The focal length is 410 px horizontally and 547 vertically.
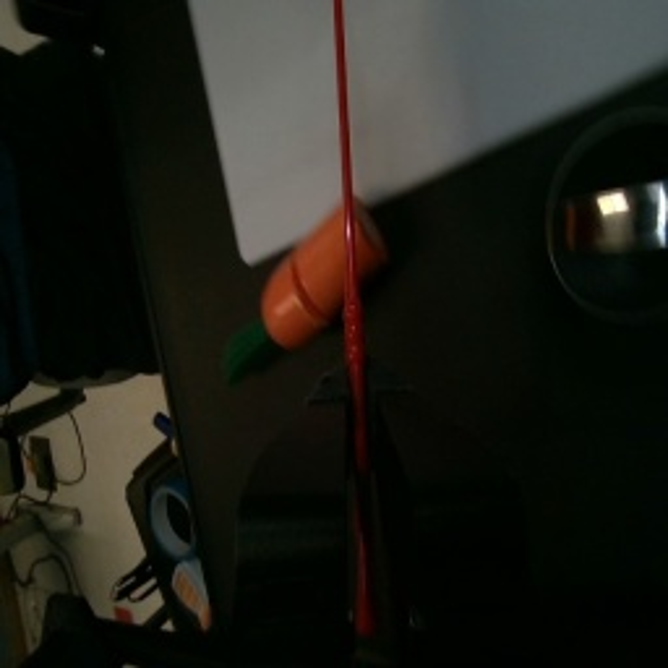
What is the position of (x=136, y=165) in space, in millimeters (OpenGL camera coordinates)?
(-155, 99, -315)

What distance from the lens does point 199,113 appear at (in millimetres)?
277

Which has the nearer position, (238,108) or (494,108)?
(494,108)

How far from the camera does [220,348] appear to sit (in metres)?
0.293

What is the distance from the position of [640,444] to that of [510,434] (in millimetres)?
53

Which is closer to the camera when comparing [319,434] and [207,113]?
[319,434]

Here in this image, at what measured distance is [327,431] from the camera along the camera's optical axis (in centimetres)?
9.5

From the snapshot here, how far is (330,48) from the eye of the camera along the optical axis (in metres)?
0.225

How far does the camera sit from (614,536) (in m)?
0.184

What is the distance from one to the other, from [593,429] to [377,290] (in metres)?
0.115

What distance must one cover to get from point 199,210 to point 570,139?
8.97 inches

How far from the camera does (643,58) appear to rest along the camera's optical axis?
0.525 ft

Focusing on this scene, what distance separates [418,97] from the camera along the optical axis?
204 millimetres

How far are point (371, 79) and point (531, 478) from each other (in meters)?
0.173

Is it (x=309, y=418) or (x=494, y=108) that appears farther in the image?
(x=494, y=108)

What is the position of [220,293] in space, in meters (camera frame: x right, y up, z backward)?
(-0.081, 0.022, -0.287)

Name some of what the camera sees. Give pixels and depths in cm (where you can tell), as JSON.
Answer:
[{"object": "toy carrot", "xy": [327, 275], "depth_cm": 20.5}, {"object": "metal cutter", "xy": [614, 236]}]

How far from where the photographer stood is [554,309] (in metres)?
0.185
